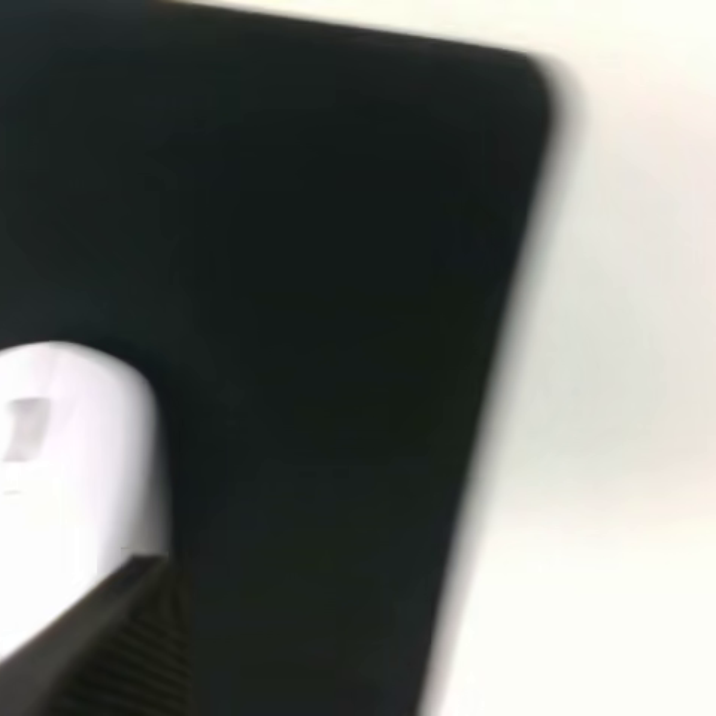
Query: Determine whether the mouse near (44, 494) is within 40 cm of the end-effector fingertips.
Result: Yep
